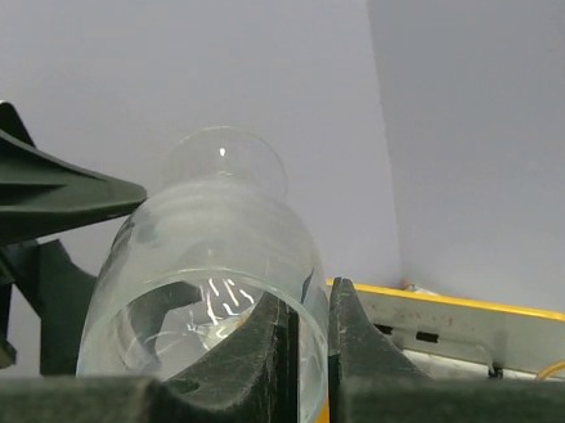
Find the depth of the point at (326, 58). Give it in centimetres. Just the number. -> 75.7
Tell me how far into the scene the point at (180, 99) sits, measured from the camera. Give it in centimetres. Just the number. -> 65.1
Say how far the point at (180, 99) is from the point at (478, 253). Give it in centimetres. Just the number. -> 50.4
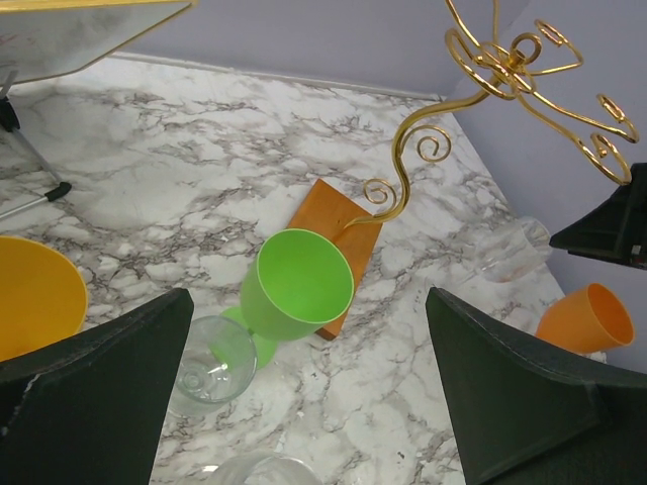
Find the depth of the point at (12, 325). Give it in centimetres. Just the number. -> 27.8
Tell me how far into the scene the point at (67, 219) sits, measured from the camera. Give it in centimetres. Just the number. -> 41.2
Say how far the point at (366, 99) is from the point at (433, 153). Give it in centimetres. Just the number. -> 17.3
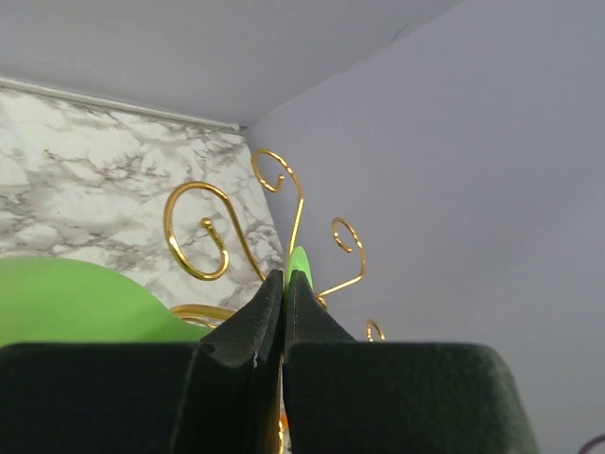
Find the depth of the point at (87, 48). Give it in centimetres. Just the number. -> 47.3
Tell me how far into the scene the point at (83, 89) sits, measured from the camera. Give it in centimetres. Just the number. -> 54.8
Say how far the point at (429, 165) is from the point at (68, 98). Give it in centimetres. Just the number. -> 62.2
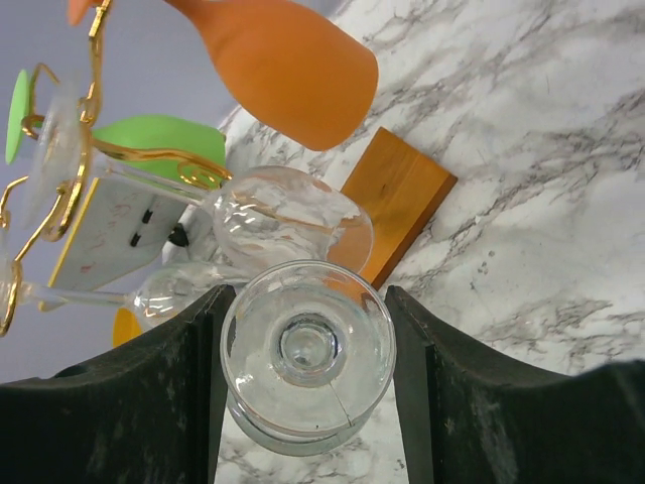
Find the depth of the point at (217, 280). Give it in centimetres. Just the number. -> 28.5
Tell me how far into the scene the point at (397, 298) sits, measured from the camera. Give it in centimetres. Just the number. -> 12.7
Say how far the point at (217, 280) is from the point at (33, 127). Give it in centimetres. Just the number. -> 18.5
